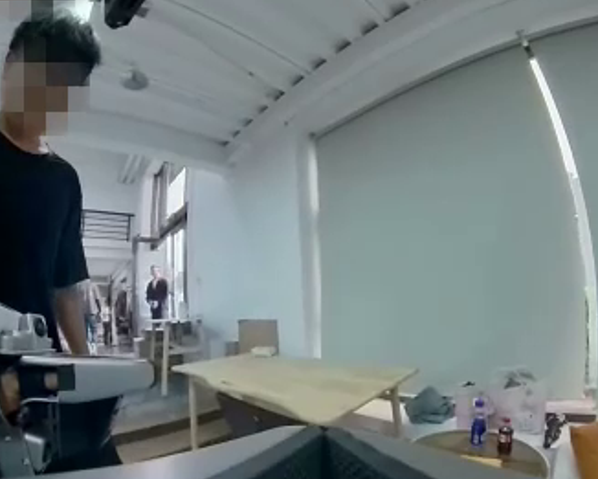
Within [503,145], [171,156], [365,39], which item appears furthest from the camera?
[171,156]

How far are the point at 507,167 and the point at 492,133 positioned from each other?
236 millimetres

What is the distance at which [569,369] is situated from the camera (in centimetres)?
89.7

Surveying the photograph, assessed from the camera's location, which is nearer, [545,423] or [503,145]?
[545,423]

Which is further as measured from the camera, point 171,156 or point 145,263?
point 145,263

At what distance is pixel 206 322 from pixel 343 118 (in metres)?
2.82

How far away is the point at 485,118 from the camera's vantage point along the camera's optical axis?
1.43 metres

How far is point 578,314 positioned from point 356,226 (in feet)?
4.89

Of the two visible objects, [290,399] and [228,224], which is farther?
[228,224]

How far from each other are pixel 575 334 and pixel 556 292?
0.756 ft

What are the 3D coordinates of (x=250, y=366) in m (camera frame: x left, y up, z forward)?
(0.320, -0.790, 1.627)

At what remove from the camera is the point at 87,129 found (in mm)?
2287

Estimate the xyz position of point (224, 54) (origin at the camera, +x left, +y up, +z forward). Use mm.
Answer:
(566, 1413, 1972)

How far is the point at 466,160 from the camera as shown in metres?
1.49

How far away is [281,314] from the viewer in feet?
7.33

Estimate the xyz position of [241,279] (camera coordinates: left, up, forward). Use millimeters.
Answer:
(596, -403, 2812)

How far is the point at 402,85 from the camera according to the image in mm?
1845

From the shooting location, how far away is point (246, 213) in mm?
2866

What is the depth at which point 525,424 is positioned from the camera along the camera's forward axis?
88.3 cm

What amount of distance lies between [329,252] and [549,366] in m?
1.66

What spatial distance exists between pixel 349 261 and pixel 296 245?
0.44 m

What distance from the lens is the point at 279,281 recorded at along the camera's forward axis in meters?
2.31

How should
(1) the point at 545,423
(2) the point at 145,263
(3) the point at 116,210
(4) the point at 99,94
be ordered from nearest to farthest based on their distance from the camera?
(1) the point at 545,423, (4) the point at 99,94, (2) the point at 145,263, (3) the point at 116,210
